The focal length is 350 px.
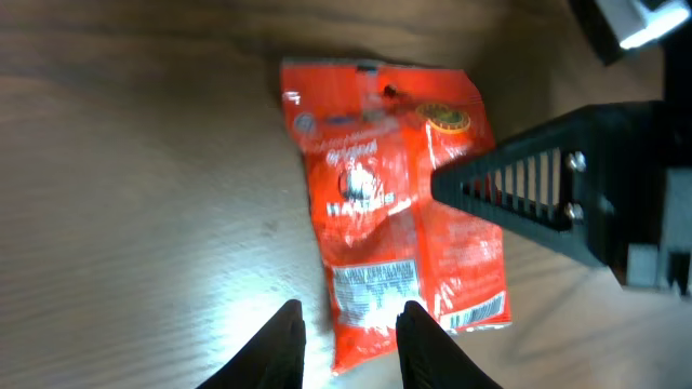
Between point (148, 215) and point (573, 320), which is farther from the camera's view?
point (573, 320)

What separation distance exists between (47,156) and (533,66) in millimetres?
273

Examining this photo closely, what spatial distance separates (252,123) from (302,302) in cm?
10.2

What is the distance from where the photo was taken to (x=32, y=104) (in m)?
0.149

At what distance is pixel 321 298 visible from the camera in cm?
20.4

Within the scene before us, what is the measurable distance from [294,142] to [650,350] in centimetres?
36.7

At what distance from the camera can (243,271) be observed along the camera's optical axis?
18.8 cm

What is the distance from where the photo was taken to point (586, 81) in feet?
0.800

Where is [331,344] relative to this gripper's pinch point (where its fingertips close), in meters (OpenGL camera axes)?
(-0.009, -0.056, -0.115)

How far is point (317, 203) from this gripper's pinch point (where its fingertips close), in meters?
0.090

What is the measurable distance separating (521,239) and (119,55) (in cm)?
26.0

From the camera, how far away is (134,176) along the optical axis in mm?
165

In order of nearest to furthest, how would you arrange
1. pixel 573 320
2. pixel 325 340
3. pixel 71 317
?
pixel 71 317 → pixel 325 340 → pixel 573 320

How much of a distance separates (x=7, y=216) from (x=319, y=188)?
13.7 centimetres

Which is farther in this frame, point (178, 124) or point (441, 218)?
point (441, 218)

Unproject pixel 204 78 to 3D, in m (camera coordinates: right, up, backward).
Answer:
(-0.069, 0.056, -0.168)

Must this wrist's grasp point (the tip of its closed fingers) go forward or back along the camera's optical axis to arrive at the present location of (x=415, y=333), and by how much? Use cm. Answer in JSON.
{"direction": "back", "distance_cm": 2.2}

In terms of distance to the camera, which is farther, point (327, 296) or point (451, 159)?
point (327, 296)

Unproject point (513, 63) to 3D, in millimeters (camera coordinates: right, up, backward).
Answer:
(105, 84, -222)

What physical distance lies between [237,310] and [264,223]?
0.165 feet

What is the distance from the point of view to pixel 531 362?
268 millimetres

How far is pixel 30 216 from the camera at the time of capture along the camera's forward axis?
15.4cm

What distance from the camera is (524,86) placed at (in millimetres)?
228

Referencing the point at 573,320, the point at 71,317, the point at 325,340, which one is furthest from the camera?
the point at 573,320

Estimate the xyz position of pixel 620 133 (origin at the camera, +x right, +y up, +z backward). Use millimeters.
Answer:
(99, 23, -127)

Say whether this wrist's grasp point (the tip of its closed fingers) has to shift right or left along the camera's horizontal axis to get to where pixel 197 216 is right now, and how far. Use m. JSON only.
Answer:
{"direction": "left", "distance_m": 0.075}

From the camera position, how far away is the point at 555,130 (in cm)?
14.0
